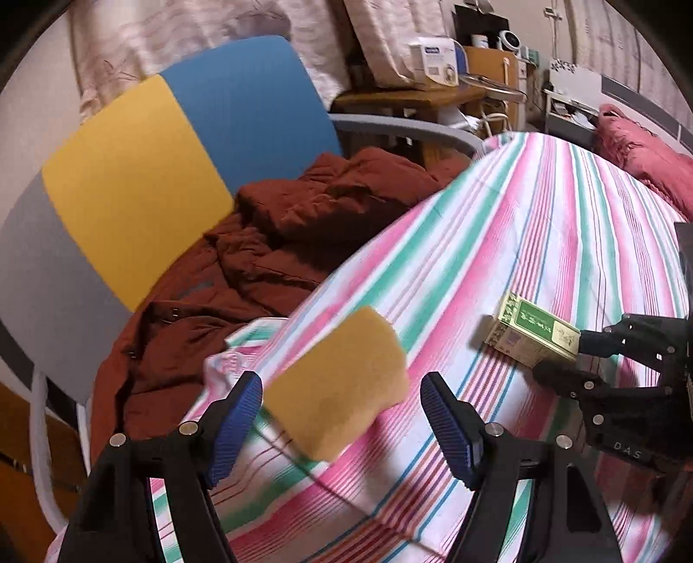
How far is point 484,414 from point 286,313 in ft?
1.08

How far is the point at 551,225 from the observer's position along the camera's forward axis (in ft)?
0.75

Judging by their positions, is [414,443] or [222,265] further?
[222,265]

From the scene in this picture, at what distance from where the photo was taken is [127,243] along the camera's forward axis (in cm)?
44.9

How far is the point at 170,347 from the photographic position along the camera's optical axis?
325 mm

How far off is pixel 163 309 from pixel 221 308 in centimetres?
9.4

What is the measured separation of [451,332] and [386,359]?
82 millimetres

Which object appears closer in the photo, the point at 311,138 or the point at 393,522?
the point at 393,522

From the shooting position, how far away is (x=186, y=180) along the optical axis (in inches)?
19.21

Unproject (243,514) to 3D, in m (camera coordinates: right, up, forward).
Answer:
(-0.069, -0.150, 0.134)

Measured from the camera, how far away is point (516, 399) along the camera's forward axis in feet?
0.47

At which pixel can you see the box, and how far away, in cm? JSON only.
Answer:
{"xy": [531, 334], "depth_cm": 14.2}

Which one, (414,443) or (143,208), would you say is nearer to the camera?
(414,443)

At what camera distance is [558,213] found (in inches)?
9.39

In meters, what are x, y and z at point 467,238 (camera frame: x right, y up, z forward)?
(0.122, 0.061, 0.233)

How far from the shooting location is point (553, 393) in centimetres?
13.7

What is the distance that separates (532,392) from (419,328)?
0.327 ft

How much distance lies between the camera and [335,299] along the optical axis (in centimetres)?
22.1
